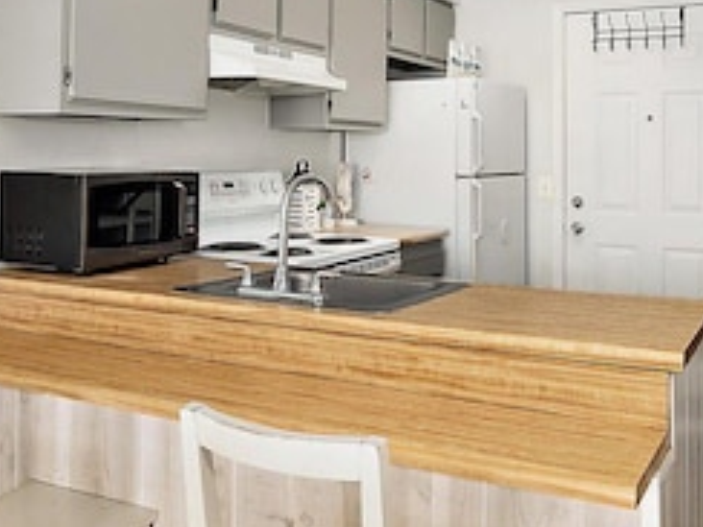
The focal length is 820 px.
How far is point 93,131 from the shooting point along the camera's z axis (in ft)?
9.94

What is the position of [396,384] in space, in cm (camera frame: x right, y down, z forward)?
(11, 26, 187)

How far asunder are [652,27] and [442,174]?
1425mm

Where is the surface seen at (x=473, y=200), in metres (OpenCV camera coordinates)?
(0.62, -0.33, 4.07)

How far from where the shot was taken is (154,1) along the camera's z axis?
2682mm

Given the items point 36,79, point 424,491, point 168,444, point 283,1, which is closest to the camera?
point 424,491

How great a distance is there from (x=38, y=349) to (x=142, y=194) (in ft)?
2.40

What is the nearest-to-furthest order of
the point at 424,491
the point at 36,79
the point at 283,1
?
the point at 424,491 → the point at 36,79 → the point at 283,1

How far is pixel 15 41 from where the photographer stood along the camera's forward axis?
2500mm

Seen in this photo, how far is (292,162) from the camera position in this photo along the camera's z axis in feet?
13.7

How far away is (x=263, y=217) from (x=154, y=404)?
2.20 meters

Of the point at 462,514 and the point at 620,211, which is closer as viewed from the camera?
the point at 462,514

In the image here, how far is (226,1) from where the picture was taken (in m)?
2.98

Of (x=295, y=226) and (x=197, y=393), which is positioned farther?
(x=295, y=226)

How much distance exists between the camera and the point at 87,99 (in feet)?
8.23

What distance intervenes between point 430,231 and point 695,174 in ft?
4.75

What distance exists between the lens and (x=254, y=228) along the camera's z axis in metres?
3.87

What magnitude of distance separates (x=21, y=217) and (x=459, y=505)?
1724 mm

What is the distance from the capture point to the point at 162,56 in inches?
108

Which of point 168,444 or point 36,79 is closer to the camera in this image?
point 168,444

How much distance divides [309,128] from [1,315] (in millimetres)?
1778

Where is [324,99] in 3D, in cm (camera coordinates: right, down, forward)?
(-12, -78, 378)

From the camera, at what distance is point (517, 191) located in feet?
14.9
